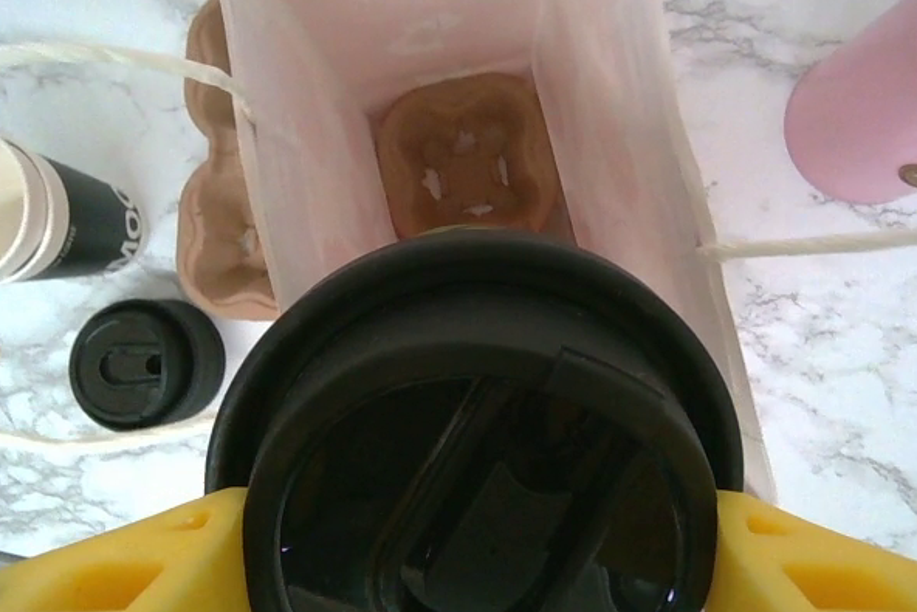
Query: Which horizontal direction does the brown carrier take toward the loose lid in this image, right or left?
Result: Left.
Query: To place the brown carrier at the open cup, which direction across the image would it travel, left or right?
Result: Left.
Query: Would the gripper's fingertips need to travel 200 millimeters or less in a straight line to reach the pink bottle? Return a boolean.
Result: False
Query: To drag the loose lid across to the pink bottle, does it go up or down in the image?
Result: Up.
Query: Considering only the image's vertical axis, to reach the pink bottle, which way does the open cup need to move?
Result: Up.
